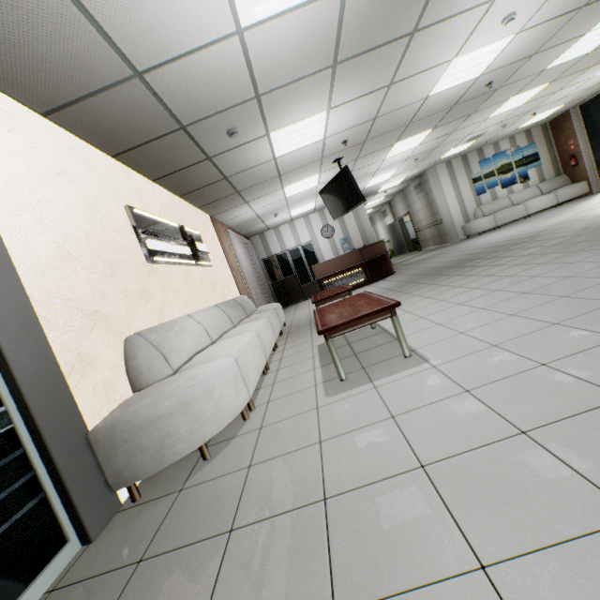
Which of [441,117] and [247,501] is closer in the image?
[247,501]

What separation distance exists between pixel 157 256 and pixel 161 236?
1.23 feet

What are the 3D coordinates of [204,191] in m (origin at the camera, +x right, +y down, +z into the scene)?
(-1.90, -2.16, 5.99)

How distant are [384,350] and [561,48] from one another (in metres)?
6.95

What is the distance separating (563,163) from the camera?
12047mm

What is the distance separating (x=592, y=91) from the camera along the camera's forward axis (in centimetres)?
975

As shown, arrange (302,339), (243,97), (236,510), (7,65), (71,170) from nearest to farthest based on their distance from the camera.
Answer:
1. (236,510)
2. (7,65)
3. (71,170)
4. (243,97)
5. (302,339)

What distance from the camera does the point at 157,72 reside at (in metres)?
2.79

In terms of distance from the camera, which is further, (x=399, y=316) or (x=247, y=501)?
(x=399, y=316)

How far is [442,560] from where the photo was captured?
40.0 inches

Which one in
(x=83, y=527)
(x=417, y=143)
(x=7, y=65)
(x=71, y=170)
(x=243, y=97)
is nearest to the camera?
(x=83, y=527)

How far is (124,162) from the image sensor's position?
13.1ft

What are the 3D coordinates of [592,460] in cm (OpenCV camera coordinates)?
(113, 62, 116)

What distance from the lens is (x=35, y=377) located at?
1.84m

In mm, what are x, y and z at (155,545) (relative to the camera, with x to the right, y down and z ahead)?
(-772, 1306, 1599)

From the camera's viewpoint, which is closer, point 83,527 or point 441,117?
point 83,527

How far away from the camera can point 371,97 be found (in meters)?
4.76

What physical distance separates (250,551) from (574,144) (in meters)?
16.2

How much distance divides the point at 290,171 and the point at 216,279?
9.58ft

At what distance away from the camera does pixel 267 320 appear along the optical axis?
16.7 feet

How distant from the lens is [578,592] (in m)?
0.82

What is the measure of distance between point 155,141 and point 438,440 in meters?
4.35

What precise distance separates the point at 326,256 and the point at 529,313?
1023 cm
